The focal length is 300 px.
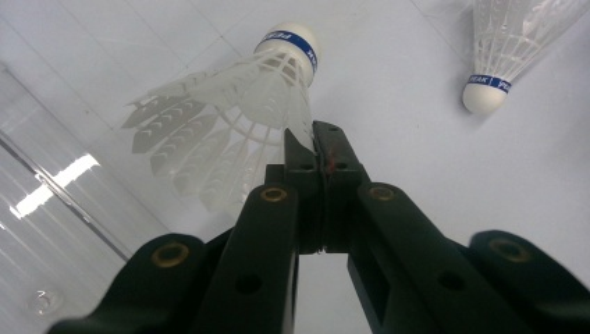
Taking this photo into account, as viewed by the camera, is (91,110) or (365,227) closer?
(365,227)

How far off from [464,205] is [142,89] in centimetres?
23.2

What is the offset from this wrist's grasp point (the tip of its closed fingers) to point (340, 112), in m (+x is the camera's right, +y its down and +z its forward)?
(0.026, -0.033, 0.099)

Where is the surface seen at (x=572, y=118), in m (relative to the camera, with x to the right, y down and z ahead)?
(0.218, -0.038, 0.236)

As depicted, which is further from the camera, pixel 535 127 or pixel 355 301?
pixel 535 127

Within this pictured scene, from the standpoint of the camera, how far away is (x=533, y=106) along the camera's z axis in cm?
23.1

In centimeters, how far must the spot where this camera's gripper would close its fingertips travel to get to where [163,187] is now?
11.8

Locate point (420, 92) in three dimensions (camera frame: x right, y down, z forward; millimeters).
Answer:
(90, -54, 217)

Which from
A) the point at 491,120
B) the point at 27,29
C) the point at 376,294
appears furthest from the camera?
the point at 491,120

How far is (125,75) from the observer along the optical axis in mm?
186

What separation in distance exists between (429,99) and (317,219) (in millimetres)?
169

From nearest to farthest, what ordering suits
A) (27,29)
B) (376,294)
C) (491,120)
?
1. (376,294)
2. (27,29)
3. (491,120)

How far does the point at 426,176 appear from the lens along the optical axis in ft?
0.703

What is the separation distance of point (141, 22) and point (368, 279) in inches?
7.92

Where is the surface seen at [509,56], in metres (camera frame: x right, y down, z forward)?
(0.136, -0.071, 0.190)

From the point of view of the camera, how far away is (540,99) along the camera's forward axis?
0.761 ft

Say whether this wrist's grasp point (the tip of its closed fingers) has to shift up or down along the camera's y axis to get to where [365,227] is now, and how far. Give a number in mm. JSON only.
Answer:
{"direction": "down", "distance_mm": 20}

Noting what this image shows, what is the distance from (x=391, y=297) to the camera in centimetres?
6.1

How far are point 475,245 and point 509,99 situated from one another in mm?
218

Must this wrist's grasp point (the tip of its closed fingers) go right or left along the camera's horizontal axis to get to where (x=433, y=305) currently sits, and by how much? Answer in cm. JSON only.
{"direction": "right", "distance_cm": 1.8}

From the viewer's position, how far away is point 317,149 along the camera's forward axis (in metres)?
0.106

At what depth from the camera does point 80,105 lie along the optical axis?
18.1cm

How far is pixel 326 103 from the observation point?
206mm

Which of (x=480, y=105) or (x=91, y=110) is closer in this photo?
(x=91, y=110)

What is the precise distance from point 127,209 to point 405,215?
17.0 cm

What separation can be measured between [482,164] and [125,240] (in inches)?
9.75

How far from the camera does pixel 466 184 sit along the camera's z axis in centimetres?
21.9
